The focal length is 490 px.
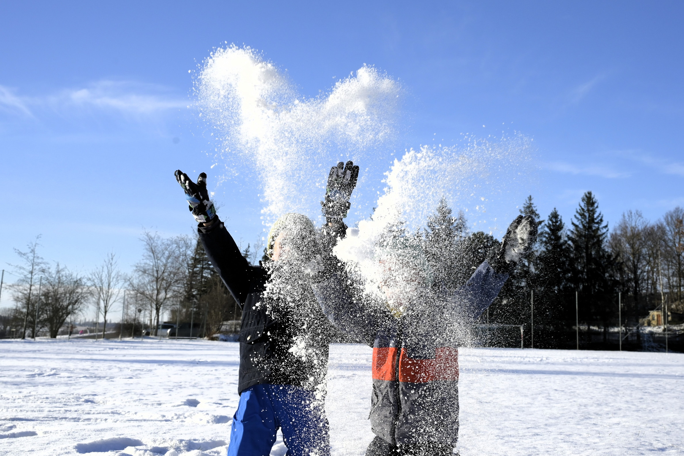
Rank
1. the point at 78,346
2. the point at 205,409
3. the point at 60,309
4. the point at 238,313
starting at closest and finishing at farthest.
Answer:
the point at 205,409 < the point at 78,346 < the point at 60,309 < the point at 238,313

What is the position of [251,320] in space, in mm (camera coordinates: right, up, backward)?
(-443, -454, -2396)

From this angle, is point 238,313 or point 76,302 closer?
point 76,302

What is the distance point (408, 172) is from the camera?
10.9 ft

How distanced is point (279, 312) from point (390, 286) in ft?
1.95

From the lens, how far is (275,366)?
227 centimetres

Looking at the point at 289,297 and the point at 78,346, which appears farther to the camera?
the point at 78,346

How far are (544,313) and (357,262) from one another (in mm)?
28300

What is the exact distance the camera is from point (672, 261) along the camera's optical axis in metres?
38.4

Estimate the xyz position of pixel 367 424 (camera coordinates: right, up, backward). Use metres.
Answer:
(0.26, -1.98, -4.91)

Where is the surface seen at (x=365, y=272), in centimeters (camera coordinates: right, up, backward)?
(13, -25, -270)

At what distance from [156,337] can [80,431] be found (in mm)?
30074

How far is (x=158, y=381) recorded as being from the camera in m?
8.45

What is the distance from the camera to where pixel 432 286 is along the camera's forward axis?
8.31ft

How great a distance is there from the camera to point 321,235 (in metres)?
2.63

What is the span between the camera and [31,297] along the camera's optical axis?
85.1ft

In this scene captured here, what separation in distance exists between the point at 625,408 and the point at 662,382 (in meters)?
4.77

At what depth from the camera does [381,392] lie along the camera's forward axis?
8.18ft

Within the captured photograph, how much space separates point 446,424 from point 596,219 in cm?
4720

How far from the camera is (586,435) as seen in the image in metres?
4.76

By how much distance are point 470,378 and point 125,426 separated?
7.87 m

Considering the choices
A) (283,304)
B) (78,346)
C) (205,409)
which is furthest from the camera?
(78,346)

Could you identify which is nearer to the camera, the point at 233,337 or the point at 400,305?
the point at 400,305
